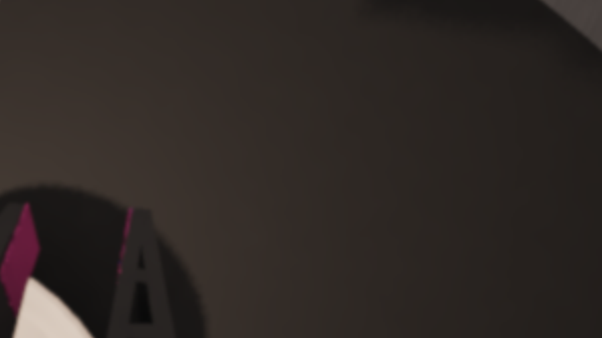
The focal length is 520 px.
distance camera the spot at pixel (45, 131)
(Unit: meters) Format: JSON Answer: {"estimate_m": 0.226}
How much distance separates the camera from the spot at pixel (75, 280)? (Unit: meters) Format: JSON Answer: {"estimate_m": 0.237}
The spot at pixel (363, 83): less than 0.4m from camera? Format: JSON Answer: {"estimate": true}
Check whether the distance from the camera to the spot at pixel (61, 81) is below 0.11m. Format: JSON Answer: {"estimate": false}
